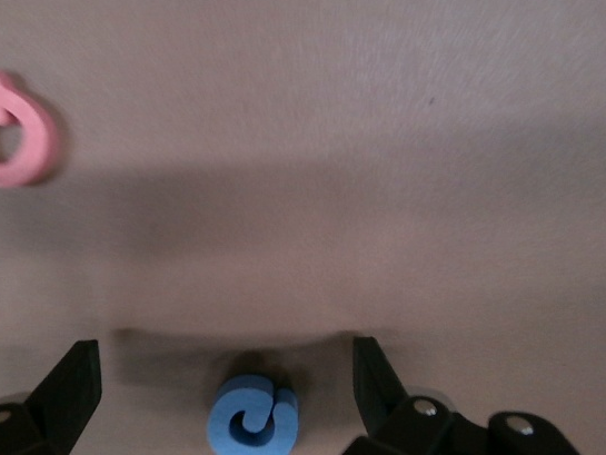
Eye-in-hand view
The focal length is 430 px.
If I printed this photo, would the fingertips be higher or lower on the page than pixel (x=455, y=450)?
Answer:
higher
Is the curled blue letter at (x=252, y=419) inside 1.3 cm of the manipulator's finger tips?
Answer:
no
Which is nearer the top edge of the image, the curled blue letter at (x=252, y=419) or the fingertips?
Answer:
the fingertips
